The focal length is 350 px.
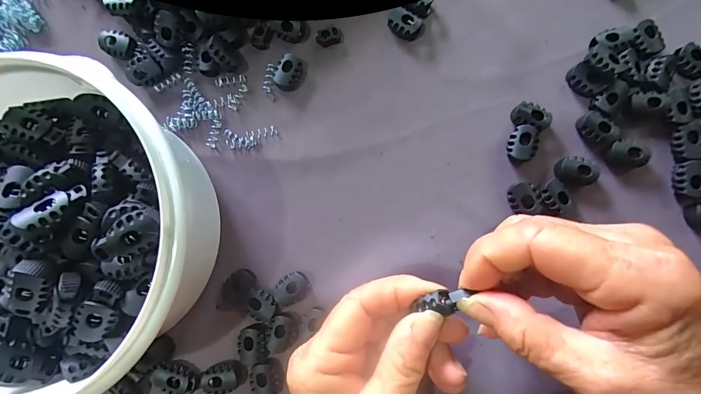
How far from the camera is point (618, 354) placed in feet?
0.41

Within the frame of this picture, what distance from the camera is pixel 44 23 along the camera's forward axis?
240mm

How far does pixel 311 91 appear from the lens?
23.0 cm

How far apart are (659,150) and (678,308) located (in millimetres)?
146

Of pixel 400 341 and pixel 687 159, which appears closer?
pixel 400 341

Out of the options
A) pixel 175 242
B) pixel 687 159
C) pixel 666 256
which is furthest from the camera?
pixel 687 159

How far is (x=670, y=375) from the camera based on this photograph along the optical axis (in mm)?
117

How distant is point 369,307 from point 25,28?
295 millimetres

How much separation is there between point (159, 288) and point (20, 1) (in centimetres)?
24.3

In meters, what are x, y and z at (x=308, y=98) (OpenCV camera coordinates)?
(-0.028, -0.065, 0.229)

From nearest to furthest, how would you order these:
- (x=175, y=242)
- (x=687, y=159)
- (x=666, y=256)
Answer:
1. (x=666, y=256)
2. (x=175, y=242)
3. (x=687, y=159)

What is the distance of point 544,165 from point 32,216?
0.874 ft

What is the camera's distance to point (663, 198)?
21.1 centimetres

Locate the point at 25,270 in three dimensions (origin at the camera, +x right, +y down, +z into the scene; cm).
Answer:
(-13.9, 3.2, 14.9)

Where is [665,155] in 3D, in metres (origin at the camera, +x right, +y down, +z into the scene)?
(0.191, -0.025, 0.211)

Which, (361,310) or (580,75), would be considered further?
(580,75)

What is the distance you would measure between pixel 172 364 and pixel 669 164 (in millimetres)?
327

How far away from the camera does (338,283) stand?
0.22 metres

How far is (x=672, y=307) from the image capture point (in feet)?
0.37

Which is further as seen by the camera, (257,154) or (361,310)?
(257,154)

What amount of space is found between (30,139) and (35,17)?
12.3cm

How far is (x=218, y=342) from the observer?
0.22m

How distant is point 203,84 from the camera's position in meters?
0.23
